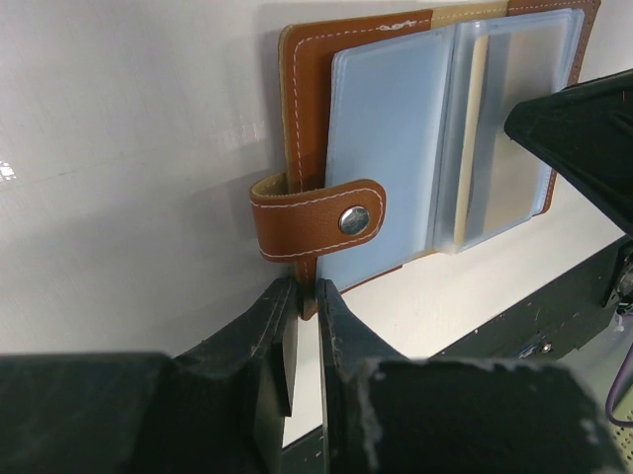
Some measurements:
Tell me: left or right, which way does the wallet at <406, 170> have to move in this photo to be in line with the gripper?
left
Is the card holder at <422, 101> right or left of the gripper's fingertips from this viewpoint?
right
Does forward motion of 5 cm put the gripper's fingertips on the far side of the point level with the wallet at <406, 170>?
yep
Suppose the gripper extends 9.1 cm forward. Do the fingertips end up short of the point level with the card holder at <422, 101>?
nope
